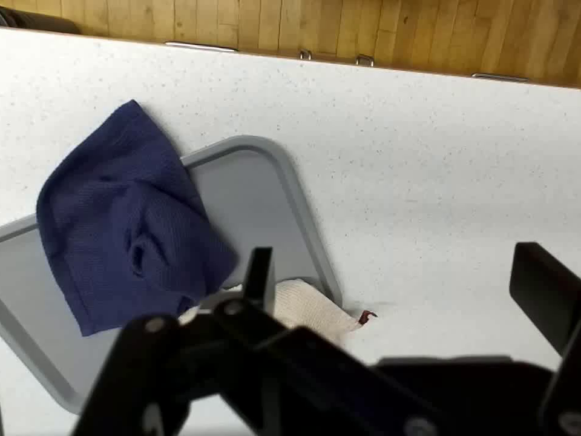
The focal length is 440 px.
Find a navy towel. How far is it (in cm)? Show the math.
Position in the image: (140, 258)
Opposite edges: (51, 267), (193, 185)
Size in the image = √((193 - 51)² + (267 - 185)²) = 164 px
True size ≈ 19.5 cm
Depth = focal length · true size / size in the image = 440 · 19.5 / 164 = 52.3 cm
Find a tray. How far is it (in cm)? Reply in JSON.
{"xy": [240, 170], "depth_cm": 52.8}
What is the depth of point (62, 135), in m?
0.484
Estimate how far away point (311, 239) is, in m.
0.566
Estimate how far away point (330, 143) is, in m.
0.534
